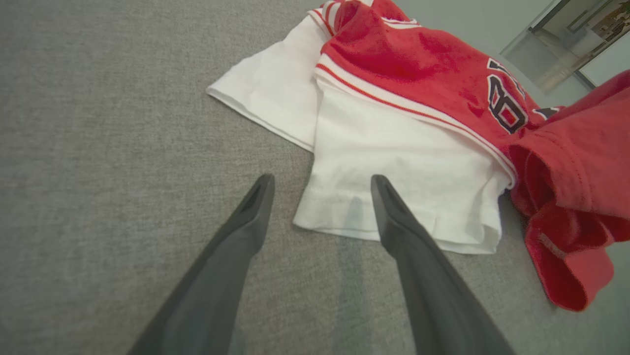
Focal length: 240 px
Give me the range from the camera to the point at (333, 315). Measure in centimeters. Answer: 9.9 cm
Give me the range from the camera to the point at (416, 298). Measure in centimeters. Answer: 6.6 cm
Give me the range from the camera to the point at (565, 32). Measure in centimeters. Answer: 319.1 cm
